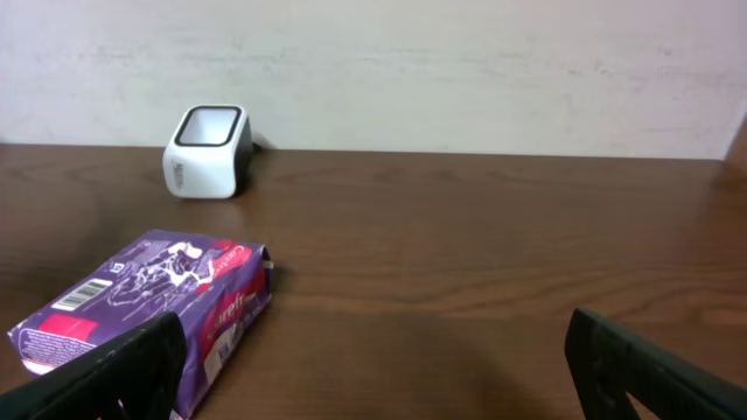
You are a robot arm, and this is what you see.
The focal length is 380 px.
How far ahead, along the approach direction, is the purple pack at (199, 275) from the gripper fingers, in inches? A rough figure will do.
Close to 6 in.
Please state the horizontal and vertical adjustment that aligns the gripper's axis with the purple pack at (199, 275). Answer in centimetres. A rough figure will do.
Shift 12 cm left and 8 cm down.
